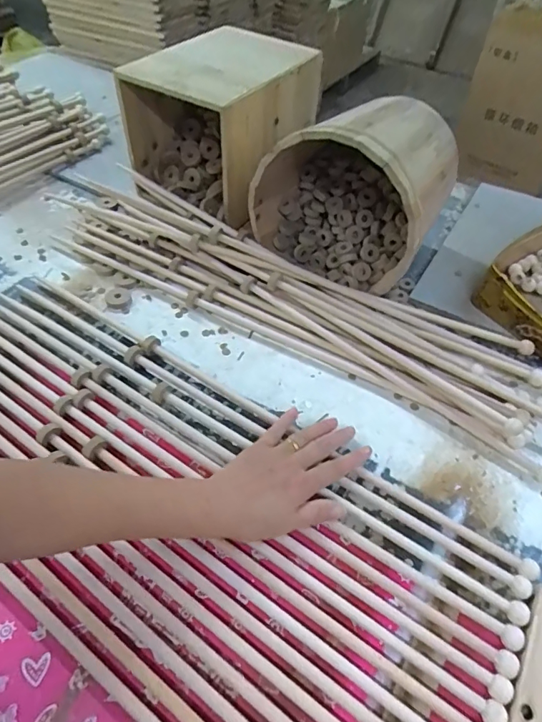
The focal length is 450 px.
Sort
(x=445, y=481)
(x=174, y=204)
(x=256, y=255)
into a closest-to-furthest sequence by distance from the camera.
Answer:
(x=445, y=481) → (x=256, y=255) → (x=174, y=204)

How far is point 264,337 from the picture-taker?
0.60 meters

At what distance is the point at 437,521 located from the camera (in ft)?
1.48

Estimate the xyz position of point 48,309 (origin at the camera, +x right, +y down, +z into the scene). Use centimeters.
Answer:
(-30.8, -7.1, 62.3)

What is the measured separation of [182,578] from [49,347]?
13.41 inches

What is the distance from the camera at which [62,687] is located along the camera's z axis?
35.7cm

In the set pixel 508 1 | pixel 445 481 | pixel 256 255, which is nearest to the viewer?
pixel 445 481

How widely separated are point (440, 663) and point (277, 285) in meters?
0.44

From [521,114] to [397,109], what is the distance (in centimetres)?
154.6

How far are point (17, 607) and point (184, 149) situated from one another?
70.5 centimetres

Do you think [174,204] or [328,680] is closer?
[328,680]

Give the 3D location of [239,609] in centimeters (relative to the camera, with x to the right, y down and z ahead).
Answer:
(-2.8, 22.0, 39.7)

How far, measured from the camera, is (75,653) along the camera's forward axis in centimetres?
37.2

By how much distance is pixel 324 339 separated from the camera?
1.950ft

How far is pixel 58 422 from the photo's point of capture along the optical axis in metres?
0.49

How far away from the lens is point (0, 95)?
0.90m

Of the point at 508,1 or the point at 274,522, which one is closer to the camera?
the point at 274,522

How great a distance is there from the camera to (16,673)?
0.36m

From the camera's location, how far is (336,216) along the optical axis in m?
0.64

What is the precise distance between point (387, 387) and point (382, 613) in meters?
0.25

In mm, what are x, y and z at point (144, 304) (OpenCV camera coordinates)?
(-181, -81, 642)

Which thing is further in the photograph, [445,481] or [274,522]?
[445,481]

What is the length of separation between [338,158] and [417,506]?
1.586 feet
